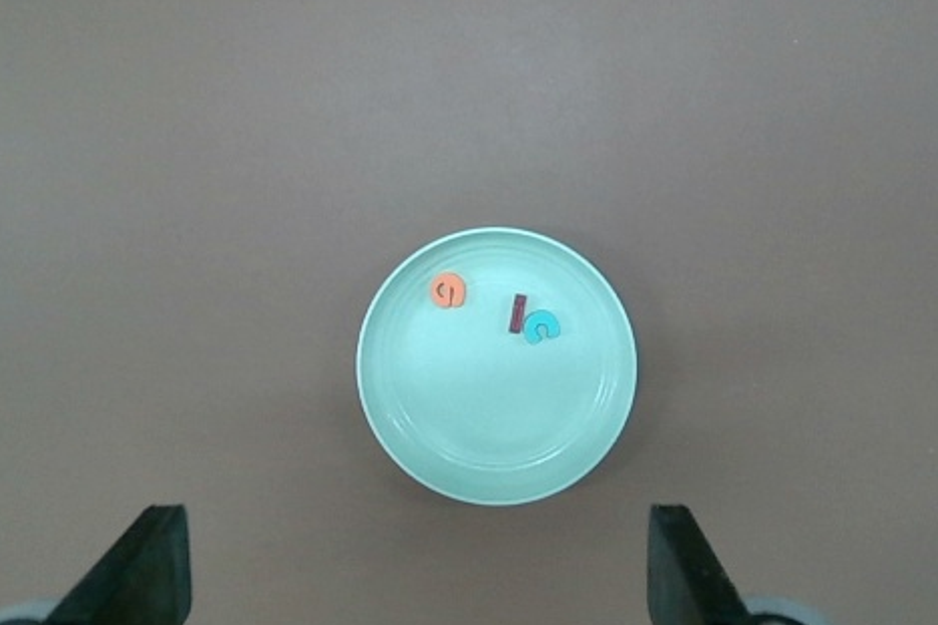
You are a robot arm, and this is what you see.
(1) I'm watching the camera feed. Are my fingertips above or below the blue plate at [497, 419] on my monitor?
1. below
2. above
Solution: 1. below
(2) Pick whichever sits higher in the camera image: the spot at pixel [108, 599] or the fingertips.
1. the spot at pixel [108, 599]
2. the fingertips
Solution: 2. the fingertips
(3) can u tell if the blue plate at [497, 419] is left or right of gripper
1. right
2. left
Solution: 1. right
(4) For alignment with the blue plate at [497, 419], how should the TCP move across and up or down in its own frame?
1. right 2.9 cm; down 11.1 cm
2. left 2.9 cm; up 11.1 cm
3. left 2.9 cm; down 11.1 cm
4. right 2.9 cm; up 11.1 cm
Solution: 1. right 2.9 cm; down 11.1 cm
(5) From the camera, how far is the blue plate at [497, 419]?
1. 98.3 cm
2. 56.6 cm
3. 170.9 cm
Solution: 2. 56.6 cm
